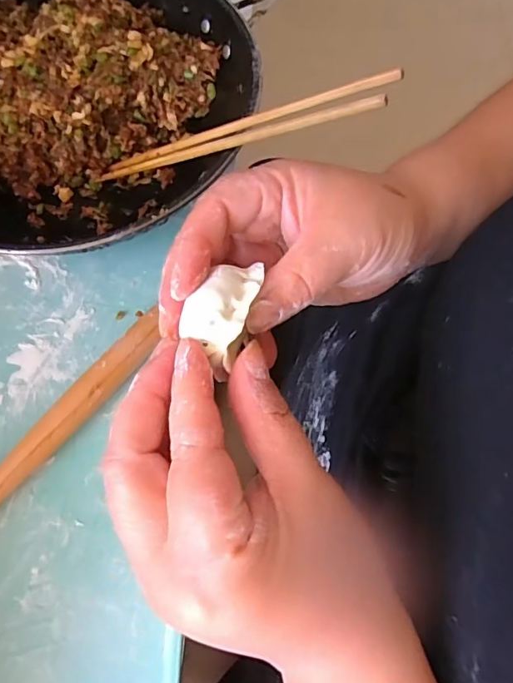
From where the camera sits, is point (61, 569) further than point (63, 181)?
No

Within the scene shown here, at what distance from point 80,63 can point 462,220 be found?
0.34 metres

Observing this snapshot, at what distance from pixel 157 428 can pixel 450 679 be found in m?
0.13

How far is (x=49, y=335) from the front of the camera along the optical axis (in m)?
0.39

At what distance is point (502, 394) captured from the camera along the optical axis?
18.3cm

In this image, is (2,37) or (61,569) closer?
(61,569)

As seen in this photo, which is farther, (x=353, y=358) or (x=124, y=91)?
(x=124, y=91)

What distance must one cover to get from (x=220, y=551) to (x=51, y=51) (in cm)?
43.7

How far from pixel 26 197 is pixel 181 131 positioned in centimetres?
15.6

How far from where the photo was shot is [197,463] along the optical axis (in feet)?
0.47

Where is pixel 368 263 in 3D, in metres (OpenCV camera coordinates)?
(0.044, -0.032, 0.197)

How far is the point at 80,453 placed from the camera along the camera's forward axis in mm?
360

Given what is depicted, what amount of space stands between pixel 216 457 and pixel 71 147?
360 mm

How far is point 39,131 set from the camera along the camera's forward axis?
0.39 m

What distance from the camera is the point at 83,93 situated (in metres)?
0.39

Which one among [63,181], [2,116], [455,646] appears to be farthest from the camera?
[63,181]

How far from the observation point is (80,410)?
13.80 inches

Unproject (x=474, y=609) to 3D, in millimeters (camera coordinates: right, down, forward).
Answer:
(71, 88, 169)

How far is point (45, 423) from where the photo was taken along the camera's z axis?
1.123 feet

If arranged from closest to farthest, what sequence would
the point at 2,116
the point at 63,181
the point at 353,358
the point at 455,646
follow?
1. the point at 455,646
2. the point at 353,358
3. the point at 2,116
4. the point at 63,181

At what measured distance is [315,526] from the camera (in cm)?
15.3

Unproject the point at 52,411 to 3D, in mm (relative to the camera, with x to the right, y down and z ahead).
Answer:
(-150, 49, 346)

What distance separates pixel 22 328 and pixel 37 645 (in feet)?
0.75
